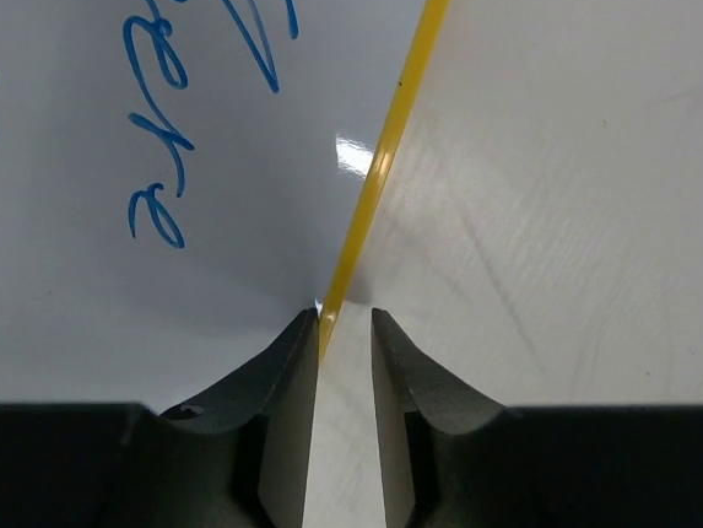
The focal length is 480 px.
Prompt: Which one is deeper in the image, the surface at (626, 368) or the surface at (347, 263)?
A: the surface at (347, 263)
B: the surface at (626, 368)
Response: B

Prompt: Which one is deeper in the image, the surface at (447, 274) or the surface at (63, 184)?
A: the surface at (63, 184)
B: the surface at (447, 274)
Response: B

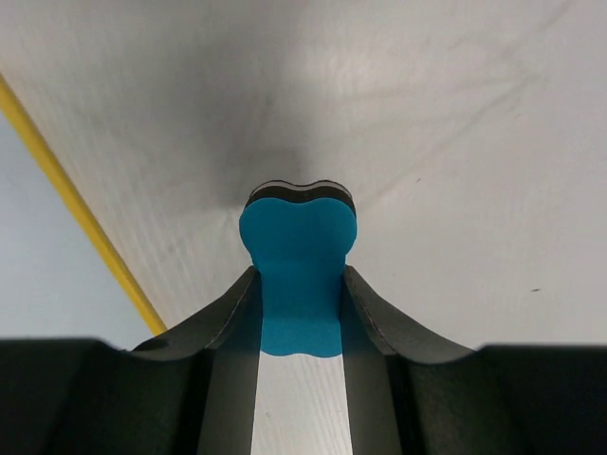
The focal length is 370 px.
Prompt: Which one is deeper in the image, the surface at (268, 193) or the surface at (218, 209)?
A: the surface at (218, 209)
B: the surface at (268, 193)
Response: A

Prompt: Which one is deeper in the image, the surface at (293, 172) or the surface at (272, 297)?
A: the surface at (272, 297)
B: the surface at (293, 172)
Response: B

